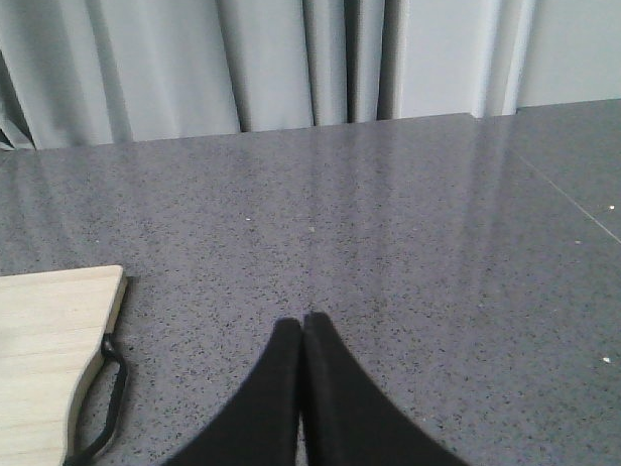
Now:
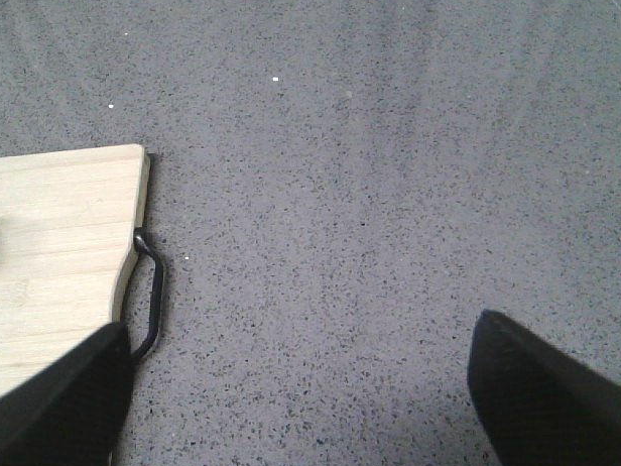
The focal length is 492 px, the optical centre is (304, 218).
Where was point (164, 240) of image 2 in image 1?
[131, 348]
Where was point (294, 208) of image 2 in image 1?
[260, 317]
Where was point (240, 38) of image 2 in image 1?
[219, 191]
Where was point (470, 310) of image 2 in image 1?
[427, 401]
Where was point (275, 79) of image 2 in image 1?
[248, 219]
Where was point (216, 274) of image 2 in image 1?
[179, 377]
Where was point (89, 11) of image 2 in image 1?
[90, 174]
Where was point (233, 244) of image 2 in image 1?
[198, 349]
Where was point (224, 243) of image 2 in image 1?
[189, 349]
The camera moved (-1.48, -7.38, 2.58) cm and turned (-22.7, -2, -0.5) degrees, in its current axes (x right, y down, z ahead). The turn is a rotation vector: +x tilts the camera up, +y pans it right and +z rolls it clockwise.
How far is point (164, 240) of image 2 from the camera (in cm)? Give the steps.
Match in image 1: (131, 348)
Lens distortion: small
With the camera's turn undone = (131, 348) rotated by (22.7, 2, 0.5) degrees = (154, 148)
Parallax in y = 148 − 240 = -92 px
Pixels from centre = 148 − 218 = -70 px
Depth = (focal length × move down − pixels from centre × move ahead) ÷ parallax = (492 × (-7.38) − (-70) × 2.58) ÷ (-92) = (-3630.96 − (-180.6)) ÷ (-92) = -3450.36 ÷ (-92) = 37.5 cm
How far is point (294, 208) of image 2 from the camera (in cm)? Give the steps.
Match in image 1: (260, 317)
Lens distortion: small
With the camera's turn undone = (260, 317) rotated by (22.7, 2, 0.5) degrees = (277, 119)
Parallax in y = 119 − 208 = -89 px
Pixels from centre = 119 − 218 = -99 px
Depth = (focal length × move down − pixels from centre × move ahead) ÷ parallax = (492 × (-7.38) − (-99) × 2.58) ÷ (-89) = (-3630.96 − (-255.42)) ÷ (-89) = -3375.54 ÷ (-89) = 37.9 cm
